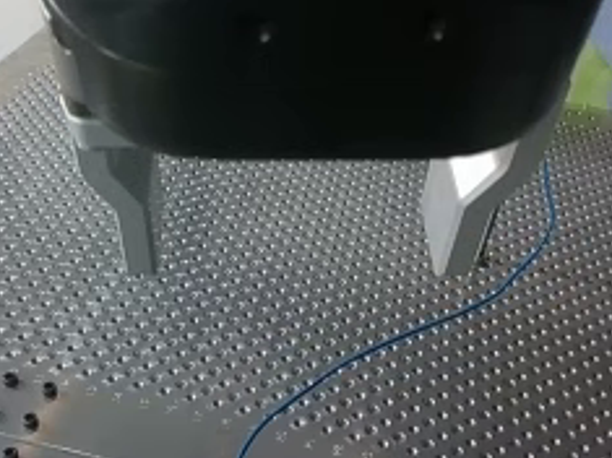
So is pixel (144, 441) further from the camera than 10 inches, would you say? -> Yes.
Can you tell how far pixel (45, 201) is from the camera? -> It's about 29.4 inches away.
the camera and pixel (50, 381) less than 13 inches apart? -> No.
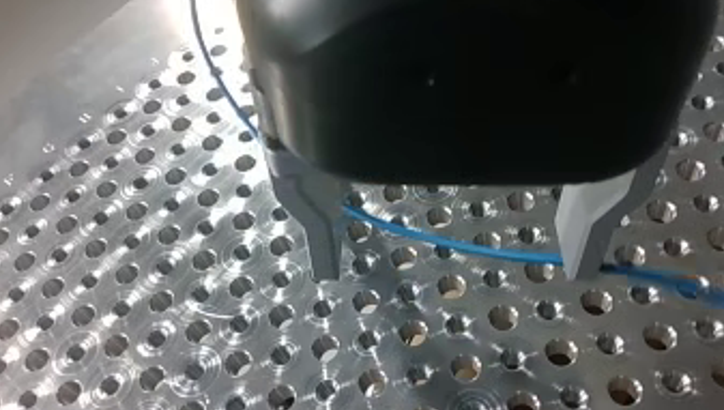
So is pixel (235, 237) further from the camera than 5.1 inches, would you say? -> Yes.
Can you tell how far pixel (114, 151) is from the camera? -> It's about 11.1 inches away.
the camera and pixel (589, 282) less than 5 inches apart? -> No.
